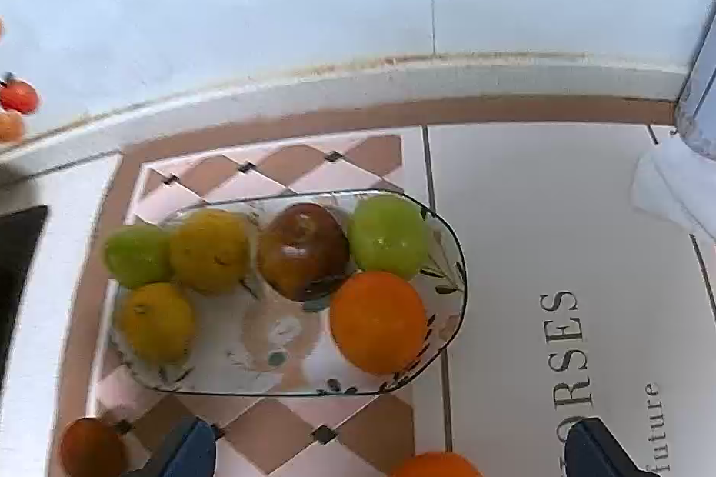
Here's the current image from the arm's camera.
Measure the width of the orange at pixel [376, 315] from the image. Measure in cm.
=> 5.9 centimetres
Say how far the orange at pixel [376, 315] is from the green apple at pixel [389, 236]. Measure in cm.
=> 6.0 centimetres
